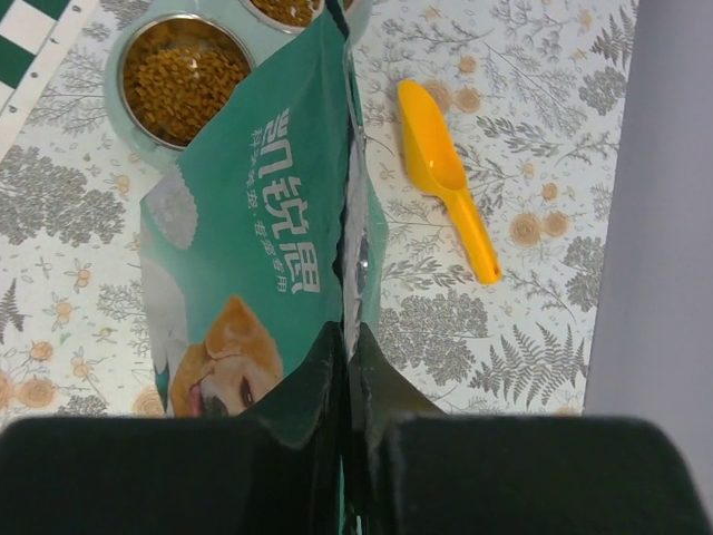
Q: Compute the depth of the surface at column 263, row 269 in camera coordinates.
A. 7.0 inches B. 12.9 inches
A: A. 7.0 inches
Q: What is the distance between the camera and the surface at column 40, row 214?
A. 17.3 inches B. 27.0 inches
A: A. 17.3 inches
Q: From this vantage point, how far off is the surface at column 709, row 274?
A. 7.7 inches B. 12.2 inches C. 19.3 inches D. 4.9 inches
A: C. 19.3 inches
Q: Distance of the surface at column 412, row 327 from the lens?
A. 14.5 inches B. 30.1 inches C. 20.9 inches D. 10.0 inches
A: C. 20.9 inches
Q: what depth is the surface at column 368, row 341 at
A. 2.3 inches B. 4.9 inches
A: B. 4.9 inches
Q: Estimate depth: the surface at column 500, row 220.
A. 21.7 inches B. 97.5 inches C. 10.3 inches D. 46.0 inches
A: A. 21.7 inches
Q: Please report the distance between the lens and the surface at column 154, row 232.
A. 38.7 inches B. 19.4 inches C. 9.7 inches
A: C. 9.7 inches
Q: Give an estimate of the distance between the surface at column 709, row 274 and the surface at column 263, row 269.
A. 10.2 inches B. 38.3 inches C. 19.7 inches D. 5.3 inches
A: C. 19.7 inches
